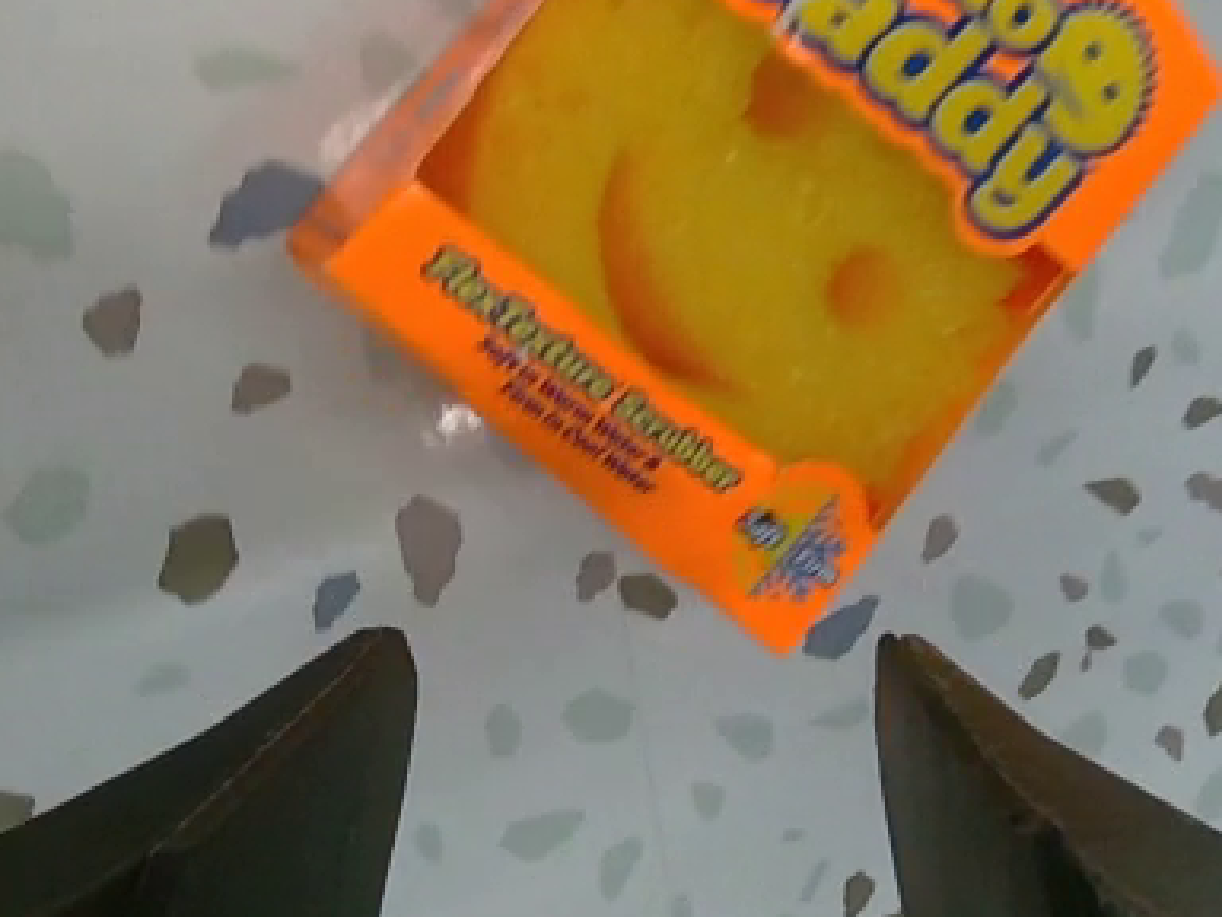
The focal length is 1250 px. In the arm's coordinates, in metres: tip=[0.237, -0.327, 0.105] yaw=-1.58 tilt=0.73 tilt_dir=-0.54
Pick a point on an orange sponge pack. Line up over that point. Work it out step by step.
Orange sponge pack: at (819, 93)
Where the gripper would land: (455, 484)
Offset right in the picture: about 0.048 m
Offset up in the picture: about 0.068 m
Picture right, in the arm's axes = (cos(yaw), sin(yaw)) = (cos(-1.58), sin(-1.58)) = (-0.009, -1.000)
Picture up, in the arm's axes = (-sin(yaw), cos(yaw)) = (1.000, -0.009)
Move = offset right * picture right + offset up * picture up = 0.048 * (-0.009, -1.000) + 0.068 * (1.000, -0.009) = (0.068, -0.049) m
New position = tip + move = (0.237, -0.327) + (0.068, -0.049) = (0.305, -0.376) m
Length of the move = sqrt(0.068^2 + (-0.049)^2) = 0.084 m
Lined up before the move (within 0.02 m)? 0.084 >= 0.02, so no
